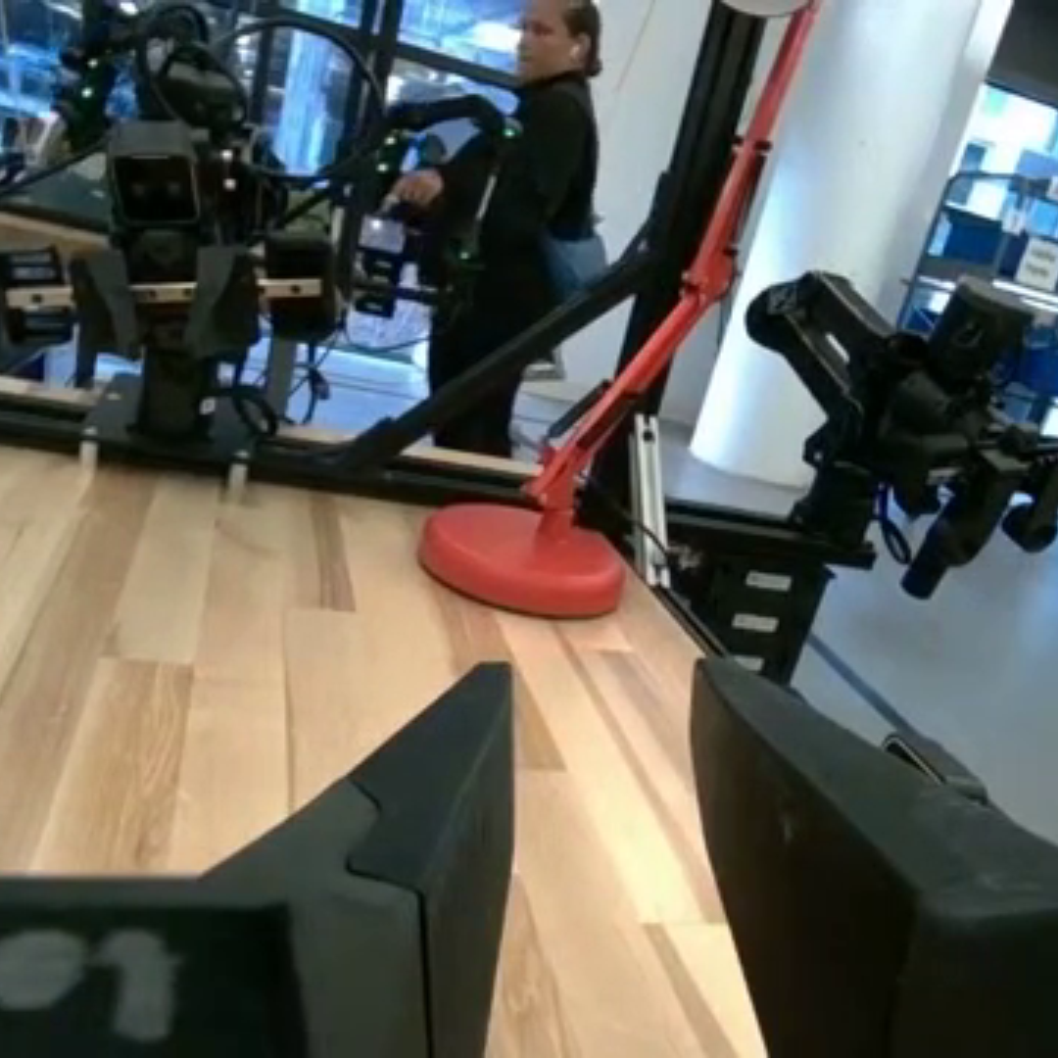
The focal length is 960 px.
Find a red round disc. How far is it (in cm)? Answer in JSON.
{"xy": [542, 571], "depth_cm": 63.7}
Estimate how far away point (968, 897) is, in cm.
5.8
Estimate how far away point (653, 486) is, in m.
0.785
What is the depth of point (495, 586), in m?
0.626
